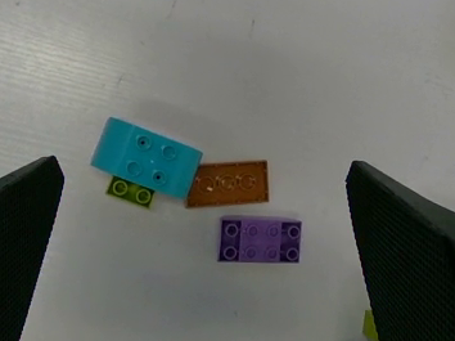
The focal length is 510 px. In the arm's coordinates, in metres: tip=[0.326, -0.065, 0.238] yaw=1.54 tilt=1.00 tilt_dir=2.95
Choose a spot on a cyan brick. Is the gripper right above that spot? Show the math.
Cyan brick: at (147, 155)
Going straight down, the gripper lands at: (150, 162)
Error right in the image ≈ -0.002 m
Error up in the image ≈ 0.004 m
Image right, in the arm's axes = (cos(yaw), sin(yaw)) = (cos(1.54), sin(1.54)) = (0.031, 1.000)
Image up, in the arm's axes = (-sin(yaw), cos(yaw)) = (-1.000, 0.031)
Move = error right · image right + error up · image up = -0.002 · (0.031, 1.000) + 0.004 · (-1.000, 0.031) = (-0.004, -0.002) m
Goal = tip + move = (0.326, -0.065) + (-0.004, -0.002) = (0.322, -0.067) m
Distance to move = √((-0.004)² + (-0.002)²) = 0.004 m
Lined up (within 0.02 m)? 0.004 < 0.02, so yes
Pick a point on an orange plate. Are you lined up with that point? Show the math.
Orange plate: at (229, 184)
Going straight down, the gripper lands at: (150, 162)
Error right in the image ≈ 0.067 m
Error up in the image ≈ -0.016 m
Image right, in the arm's axes = (cos(yaw), sin(yaw)) = (cos(1.54), sin(1.54)) = (0.031, 1.000)
Image up, in the arm's axes = (-sin(yaw), cos(yaw)) = (-1.000, 0.031)
Move = error right · image right + error up · image up = 0.067 · (0.031, 1.000) + (-0.016) · (-1.000, 0.031) = (0.018, 0.067) m
Goal = tip + move = (0.326, -0.065) + (0.018, 0.067) = (0.344, 0.002) m
Distance to move = √(0.018² + 0.067²) = 0.069 m
Lined up (within 0.02 m)? 0.069 ≥ 0.02, so no
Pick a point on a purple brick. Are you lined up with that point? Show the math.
Purple brick: at (258, 238)
Going straight down, the gripper lands at: (150, 162)
Error right in the image ≈ 0.087 m
Error up in the image ≈ -0.055 m
Image right, in the arm's axes = (cos(yaw), sin(yaw)) = (cos(1.54), sin(1.54)) = (0.031, 1.000)
Image up, in the arm's axes = (-sin(yaw), cos(yaw)) = (-1.000, 0.031)
Move = error right · image right + error up · image up = 0.087 · (0.031, 1.000) + (-0.055) · (-1.000, 0.031) = (0.058, 0.085) m
Goal = tip + move = (0.326, -0.065) + (0.058, 0.085) = (0.384, 0.020) m
Distance to move = √(0.058² + 0.085²) = 0.103 m
Lined up (within 0.02 m)? 0.103 ≥ 0.02, so no
